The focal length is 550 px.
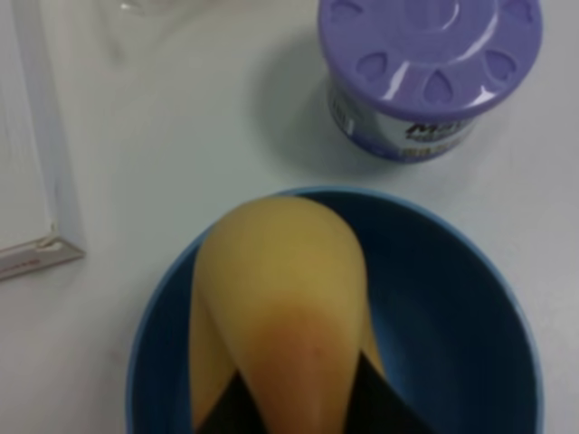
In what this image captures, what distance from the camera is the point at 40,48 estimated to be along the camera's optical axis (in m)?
0.243

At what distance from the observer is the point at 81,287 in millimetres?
215

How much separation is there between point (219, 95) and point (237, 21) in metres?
0.039

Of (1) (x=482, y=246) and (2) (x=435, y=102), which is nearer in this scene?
(2) (x=435, y=102)

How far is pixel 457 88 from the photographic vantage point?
180mm

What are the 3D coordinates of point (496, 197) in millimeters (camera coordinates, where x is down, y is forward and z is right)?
(-6, 222, 83)

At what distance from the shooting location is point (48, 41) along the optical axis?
252 millimetres

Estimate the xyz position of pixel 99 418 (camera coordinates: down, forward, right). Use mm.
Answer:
(74, 199, -68)

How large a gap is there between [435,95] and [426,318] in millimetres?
79

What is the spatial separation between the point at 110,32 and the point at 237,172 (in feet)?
0.300

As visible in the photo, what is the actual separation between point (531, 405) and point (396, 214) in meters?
0.065

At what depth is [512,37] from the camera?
0.184 m

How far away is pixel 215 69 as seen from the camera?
245 millimetres

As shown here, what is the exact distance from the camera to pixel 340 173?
22.8 cm

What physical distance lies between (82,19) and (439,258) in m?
0.193

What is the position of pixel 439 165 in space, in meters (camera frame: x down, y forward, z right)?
(-0.020, 0.228, 0.062)

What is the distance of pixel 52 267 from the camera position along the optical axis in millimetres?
218

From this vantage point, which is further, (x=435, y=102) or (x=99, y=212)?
(x=99, y=212)

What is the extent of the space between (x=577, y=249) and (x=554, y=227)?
0.012m

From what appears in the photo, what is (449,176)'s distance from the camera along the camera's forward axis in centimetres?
22.6

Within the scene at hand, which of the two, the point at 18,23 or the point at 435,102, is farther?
the point at 18,23
